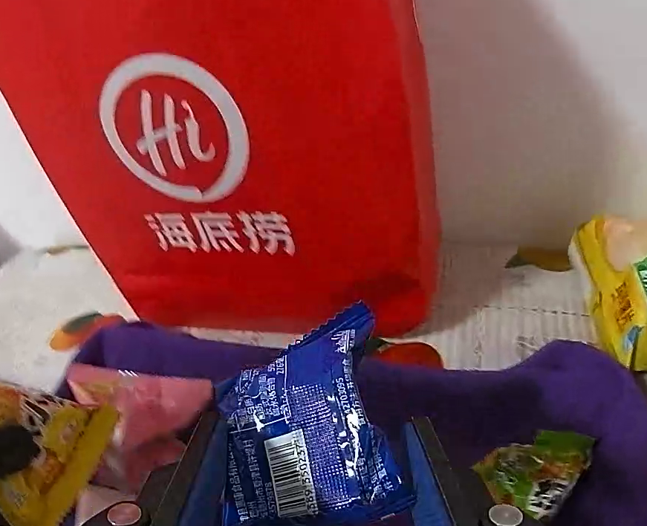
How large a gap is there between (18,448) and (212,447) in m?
0.099

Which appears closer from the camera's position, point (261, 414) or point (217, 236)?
point (261, 414)

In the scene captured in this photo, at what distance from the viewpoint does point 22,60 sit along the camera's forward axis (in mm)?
192

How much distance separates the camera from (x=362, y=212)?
0.219 m

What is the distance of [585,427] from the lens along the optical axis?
18.1cm

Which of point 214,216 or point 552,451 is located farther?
point 214,216

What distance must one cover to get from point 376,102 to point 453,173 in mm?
161

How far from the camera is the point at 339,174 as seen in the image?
207mm

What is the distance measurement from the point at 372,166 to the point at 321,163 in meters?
0.023

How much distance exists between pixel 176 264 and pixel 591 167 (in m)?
0.300

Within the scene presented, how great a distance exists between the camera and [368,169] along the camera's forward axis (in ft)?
0.663

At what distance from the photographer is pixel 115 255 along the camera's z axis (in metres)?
0.296

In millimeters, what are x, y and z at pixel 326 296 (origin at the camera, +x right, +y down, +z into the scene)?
(2, 19, 264)

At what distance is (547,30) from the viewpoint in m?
0.240

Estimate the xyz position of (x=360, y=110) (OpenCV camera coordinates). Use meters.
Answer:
(0.016, -0.064, 0.184)

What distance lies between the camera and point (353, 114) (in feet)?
0.606

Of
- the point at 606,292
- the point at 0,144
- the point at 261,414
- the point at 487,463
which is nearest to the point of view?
the point at 261,414
